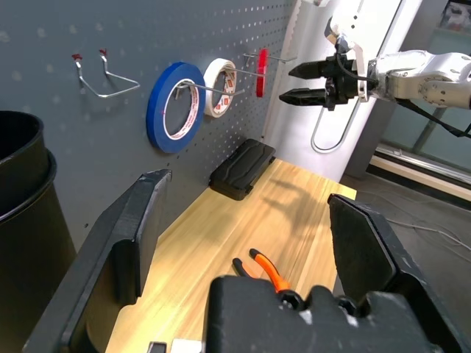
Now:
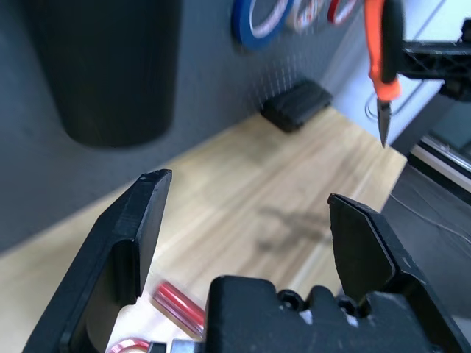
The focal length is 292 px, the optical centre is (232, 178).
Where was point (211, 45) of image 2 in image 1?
[135, 161]
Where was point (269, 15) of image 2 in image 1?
[186, 114]
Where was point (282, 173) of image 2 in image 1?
[240, 246]
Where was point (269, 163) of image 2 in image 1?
[226, 238]
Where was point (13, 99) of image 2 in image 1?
out of view
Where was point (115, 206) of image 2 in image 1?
on the gripper
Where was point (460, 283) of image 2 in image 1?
[450, 279]
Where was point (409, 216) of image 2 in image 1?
hidden
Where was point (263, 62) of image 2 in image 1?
[195, 148]
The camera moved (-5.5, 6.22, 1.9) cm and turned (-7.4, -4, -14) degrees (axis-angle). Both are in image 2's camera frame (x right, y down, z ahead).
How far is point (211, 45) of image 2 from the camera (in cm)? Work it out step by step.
Match in image 1: (135, 161)
Lens distortion: small
Without the rotation = (135, 161) rotated by (7.4, 4, 14) degrees = (167, 103)
Shift in y = 103 - 45 = 58 px
Pixels from centre = 103 - 178 = -75 px
Depth = (focal length * move down - pixels from centre * move ahead) / shift = (292 * 6.22 - (-75) * 1.9) / 58 = (1816.24 - (-142.5)) / 58 = 1958.74 / 58 = 33.8 cm
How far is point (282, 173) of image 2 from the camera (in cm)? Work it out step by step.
Match in image 1: (240, 246)
Lens distortion: small
Without the rotation = (240, 246) rotated by (7.4, 4, 14) degrees = (248, 210)
Shift in y = 210 - 173 = 37 px
Pixels from centre = 210 - 178 = 32 px
Depth = (focal length * move down - pixels from centre * move ahead) / shift = (292 * 6.22 - 32 * 1.9) / 37 = (1816.24 - 60.8) / 37 = 1755.44 / 37 = 47.4 cm
